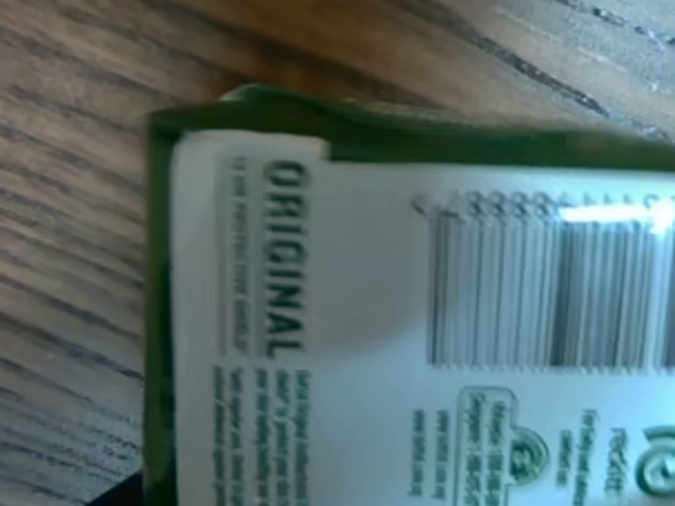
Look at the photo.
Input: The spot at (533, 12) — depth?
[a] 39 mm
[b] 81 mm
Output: [b]
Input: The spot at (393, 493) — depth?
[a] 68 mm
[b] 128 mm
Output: [a]
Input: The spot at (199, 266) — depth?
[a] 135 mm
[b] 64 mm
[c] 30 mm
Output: [b]
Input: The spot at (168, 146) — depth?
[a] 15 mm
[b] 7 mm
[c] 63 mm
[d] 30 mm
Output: [c]
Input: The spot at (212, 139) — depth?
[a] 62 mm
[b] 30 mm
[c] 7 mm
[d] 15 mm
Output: [a]
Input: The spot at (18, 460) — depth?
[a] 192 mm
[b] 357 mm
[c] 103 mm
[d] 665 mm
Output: [c]
